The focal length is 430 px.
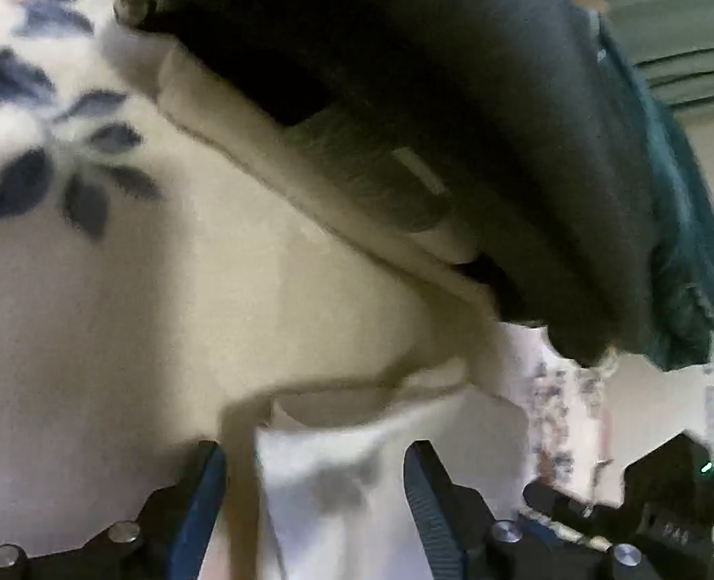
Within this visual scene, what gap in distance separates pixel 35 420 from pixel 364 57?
0.349 feet

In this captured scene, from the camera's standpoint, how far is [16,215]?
7.7 cm

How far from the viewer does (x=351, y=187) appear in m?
0.154

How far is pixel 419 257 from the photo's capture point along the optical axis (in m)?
0.202

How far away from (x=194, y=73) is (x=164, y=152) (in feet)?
0.088

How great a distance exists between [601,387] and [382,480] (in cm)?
77.7

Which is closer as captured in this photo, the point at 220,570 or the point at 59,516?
the point at 59,516

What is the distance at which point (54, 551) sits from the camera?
0.216ft

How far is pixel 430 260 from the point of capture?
0.205 m

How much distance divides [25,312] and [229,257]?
6.7 cm

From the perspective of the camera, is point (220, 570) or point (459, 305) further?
point (459, 305)

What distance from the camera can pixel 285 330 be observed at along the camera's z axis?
0.144 metres

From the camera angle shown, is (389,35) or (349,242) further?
(349,242)

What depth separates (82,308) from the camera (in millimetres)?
88

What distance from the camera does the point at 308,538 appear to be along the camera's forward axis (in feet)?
0.400

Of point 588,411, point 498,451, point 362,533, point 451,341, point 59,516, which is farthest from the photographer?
point 588,411

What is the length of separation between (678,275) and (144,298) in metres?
0.767

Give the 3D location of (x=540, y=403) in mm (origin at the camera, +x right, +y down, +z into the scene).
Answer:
(184, 107, 387)

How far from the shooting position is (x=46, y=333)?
0.260 ft

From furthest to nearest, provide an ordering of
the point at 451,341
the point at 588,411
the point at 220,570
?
1. the point at 588,411
2. the point at 451,341
3. the point at 220,570

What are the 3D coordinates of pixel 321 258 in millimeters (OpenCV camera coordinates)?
(-14, -12, 168)

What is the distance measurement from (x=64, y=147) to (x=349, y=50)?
2.98 inches

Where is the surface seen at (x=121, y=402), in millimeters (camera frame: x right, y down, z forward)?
(-58, 27, 92)
